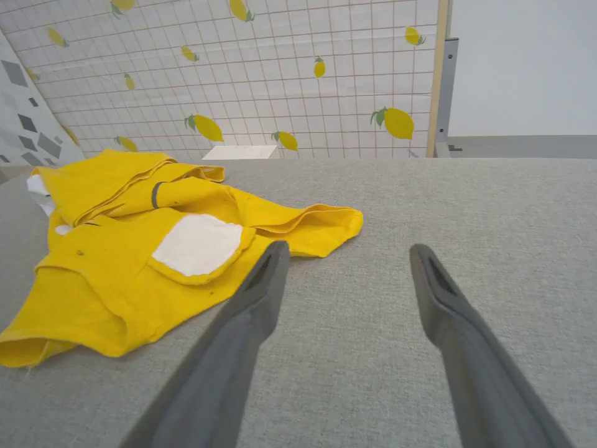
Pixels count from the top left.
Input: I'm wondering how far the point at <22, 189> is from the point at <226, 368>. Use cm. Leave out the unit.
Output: 59
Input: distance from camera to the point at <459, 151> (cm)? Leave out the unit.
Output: 98
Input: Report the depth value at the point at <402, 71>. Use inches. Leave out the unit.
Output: 28
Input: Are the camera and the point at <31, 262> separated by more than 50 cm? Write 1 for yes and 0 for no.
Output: 0
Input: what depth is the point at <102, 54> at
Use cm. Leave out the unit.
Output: 93
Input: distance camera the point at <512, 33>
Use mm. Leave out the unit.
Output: 730
